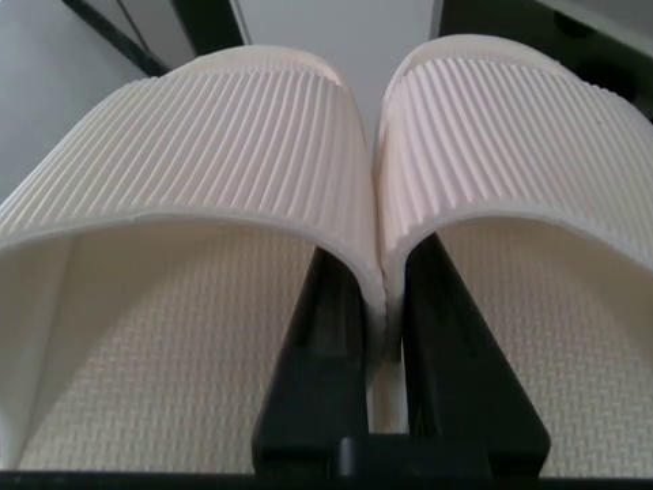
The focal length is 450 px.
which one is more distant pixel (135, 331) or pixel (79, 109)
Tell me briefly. Of pixel (135, 331) and pixel (79, 109), the more remote from the camera is pixel (79, 109).
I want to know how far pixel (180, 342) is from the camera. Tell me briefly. Pixel (180, 342) sits 6.3 inches from the camera.
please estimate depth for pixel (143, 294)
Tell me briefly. Pixel (143, 294) sits 6.5 inches from the camera.
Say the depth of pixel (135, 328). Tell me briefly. Pixel (135, 328) has a depth from the camera of 6.5 inches.
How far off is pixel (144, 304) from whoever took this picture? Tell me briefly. Pixel (144, 304) lies at roughly 6.5 inches from the camera.
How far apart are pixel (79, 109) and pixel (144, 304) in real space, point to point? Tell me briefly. The actual distance between pixel (79, 109) and pixel (144, 304) is close to 47.1 inches.
